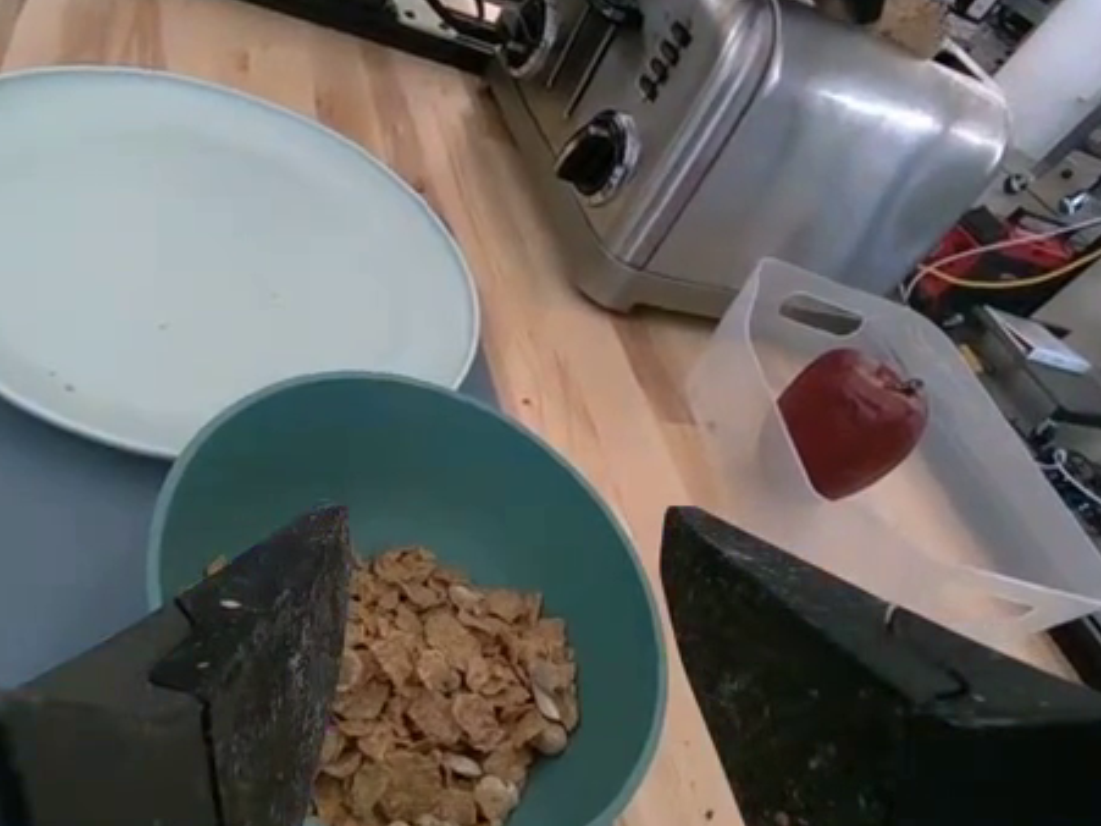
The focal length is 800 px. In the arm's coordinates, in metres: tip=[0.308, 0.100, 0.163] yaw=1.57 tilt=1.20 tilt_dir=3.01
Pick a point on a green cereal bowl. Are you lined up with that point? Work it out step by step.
Green cereal bowl: pixel (428, 568)
Spot straight below the gripper: below the picture
Gap right in the picture ≈ 0.034 m
Gap up in the picture ≈ 0.101 m
Picture right, in the arm's axes = (cos(yaw), sin(yaw)) = (cos(1.57), sin(1.57)) = (0.001, 1.000)
Picture up, in the arm's axes = (-sin(yaw), cos(yaw)) = (-1.000, 0.001)
Move = gap right · picture right + gap up · picture up = 0.034 · (0.001, 1.000) + 0.101 · (-1.000, 0.001) = (-0.101, 0.034) m
Goal = tip + move = (0.308, 0.100) + (-0.101, 0.034) = (0.207, 0.134) m
Distance to move = √((-0.101)² + 0.034²) = 0.107 m
Lined up (within 0.02 m)? 0.107 ≥ 0.02, so no
